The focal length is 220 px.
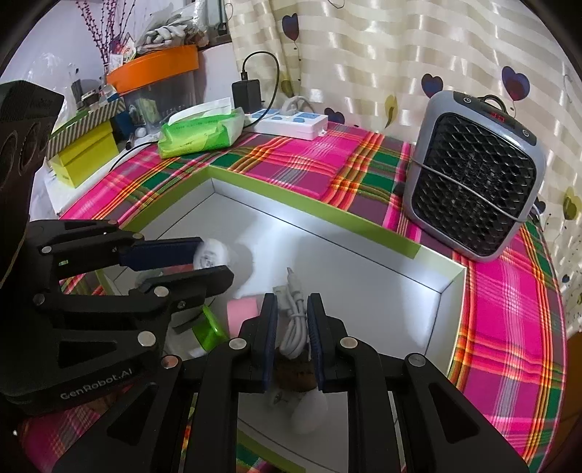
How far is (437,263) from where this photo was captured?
0.410 feet

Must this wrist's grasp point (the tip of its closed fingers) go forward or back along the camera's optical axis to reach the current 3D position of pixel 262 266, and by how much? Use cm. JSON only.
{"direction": "forward", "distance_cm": 3.4}

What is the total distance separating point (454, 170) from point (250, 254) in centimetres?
17.4

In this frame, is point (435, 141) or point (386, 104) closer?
point (435, 141)

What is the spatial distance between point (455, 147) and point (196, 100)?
64.1cm

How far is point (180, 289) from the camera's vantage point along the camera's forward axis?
0.098 m

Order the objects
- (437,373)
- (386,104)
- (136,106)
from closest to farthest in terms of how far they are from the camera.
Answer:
(437,373), (386,104), (136,106)

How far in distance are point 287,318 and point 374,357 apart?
0.061 metres

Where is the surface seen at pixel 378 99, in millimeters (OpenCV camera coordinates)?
(166, -269, 328)

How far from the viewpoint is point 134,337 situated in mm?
60

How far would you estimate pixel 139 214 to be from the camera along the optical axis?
15.8 centimetres

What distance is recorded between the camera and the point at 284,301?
0.122 metres

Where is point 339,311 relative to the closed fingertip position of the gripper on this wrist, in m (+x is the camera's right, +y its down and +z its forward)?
(0.031, 0.007, 0.008)

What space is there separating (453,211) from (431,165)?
4.1cm

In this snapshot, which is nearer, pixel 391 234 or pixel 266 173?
pixel 391 234

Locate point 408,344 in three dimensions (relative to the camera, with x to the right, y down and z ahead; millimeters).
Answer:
(75, 64, 118)

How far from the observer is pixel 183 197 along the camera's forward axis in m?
0.194

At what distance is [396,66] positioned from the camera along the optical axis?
0.853 feet

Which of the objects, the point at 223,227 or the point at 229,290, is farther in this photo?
the point at 223,227

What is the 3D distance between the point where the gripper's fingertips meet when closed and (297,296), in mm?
12

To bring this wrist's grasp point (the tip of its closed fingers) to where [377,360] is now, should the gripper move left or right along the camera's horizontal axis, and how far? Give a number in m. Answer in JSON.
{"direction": "right", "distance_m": 0.029}

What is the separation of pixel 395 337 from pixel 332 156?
238mm

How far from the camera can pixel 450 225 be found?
0.151 metres

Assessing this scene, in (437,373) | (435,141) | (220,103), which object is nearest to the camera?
(437,373)

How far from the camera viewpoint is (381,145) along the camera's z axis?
1.043ft

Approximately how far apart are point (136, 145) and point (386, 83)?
547 mm

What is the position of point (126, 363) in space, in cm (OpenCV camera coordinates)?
(-5.4, 3.9, 5.1)
